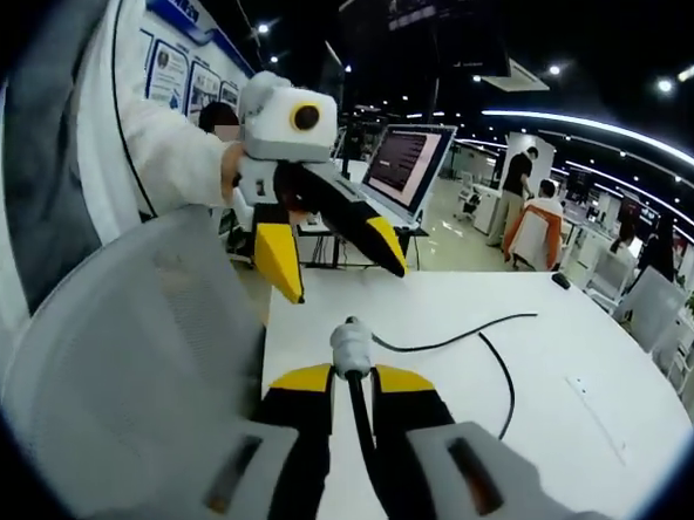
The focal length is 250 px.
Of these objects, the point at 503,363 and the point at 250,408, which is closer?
the point at 250,408

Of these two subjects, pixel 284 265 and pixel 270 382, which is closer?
pixel 284 265

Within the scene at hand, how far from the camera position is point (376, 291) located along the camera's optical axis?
562 millimetres

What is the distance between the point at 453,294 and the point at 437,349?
215mm

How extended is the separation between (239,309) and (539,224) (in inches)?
106.67

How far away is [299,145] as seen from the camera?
0.622 ft

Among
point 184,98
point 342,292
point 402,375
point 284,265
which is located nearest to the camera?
point 402,375

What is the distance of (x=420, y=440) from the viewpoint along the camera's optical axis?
50mm

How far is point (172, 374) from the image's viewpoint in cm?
18.4

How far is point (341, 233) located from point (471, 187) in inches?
189.20

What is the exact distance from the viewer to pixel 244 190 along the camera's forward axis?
0.554 ft

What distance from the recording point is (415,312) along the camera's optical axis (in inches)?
19.91

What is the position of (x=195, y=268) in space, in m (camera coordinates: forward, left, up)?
(0.278, 0.198, -0.012)

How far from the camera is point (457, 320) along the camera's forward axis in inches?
19.37

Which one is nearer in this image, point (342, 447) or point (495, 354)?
point (342, 447)

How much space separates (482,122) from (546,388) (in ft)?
20.147

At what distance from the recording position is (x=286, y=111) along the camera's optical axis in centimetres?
16.4

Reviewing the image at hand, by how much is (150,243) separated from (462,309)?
1.969 ft

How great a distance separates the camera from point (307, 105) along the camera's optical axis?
6.59 inches

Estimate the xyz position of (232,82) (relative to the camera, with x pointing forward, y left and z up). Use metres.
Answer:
(2.442, 1.595, 2.398)

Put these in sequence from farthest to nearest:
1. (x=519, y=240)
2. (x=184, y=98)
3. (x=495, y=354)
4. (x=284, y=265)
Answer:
(x=519, y=240), (x=184, y=98), (x=495, y=354), (x=284, y=265)

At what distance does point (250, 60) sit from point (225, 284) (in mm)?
4047

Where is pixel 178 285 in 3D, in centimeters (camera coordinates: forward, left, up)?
(23.9, 19.7, -3.0)
